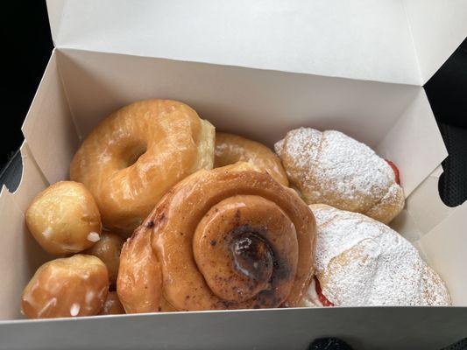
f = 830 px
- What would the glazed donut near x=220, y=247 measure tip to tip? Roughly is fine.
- That's around 0.11 meters.
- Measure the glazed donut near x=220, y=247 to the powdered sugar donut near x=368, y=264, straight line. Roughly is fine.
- About 0.10 meters.
